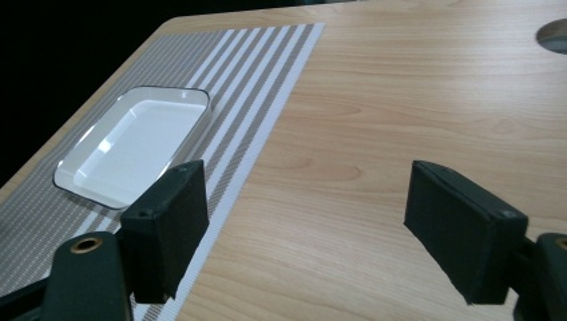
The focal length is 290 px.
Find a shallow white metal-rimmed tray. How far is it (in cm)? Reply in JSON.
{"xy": [138, 142], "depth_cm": 32.7}
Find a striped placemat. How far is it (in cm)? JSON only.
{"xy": [242, 63], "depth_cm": 35.9}
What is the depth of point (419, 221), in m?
0.091
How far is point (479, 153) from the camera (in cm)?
20.1
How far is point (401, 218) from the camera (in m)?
0.191
